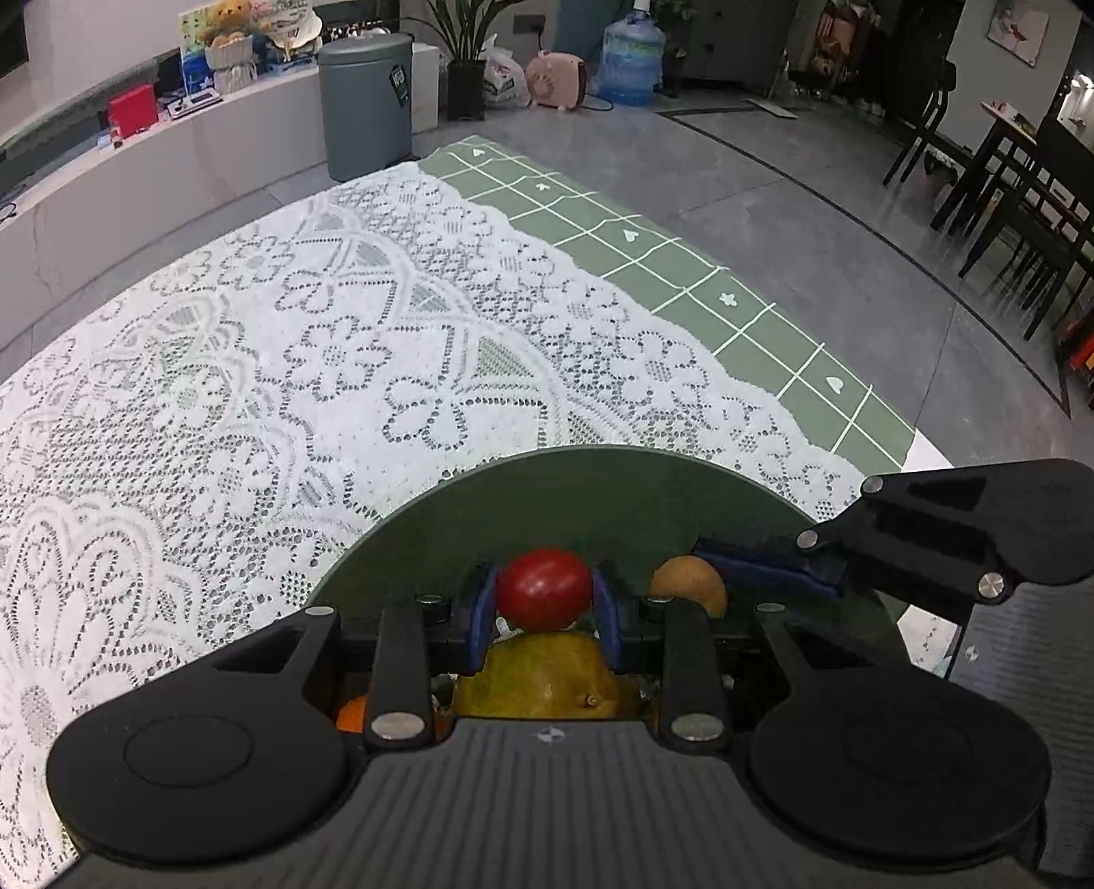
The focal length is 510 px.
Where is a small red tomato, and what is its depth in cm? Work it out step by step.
Pixel: (545, 589)
Endpoints: (538, 549), (549, 632)
Size in pixels = √((549 - 538)² + (632 - 549)²) = 84 px
True size ≈ 2.5 cm
Distance from the camera = focal length × true size / size in pixels = 510 × 2.5 / 84 = 15.2 cm
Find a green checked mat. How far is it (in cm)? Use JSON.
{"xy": [684, 274], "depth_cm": 35.9}
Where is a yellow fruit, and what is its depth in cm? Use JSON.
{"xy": [547, 674], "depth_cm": 13.2}
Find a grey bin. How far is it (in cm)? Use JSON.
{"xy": [366, 103], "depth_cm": 99.8}
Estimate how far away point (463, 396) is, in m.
0.268
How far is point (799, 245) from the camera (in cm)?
126.0
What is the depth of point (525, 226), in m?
0.372
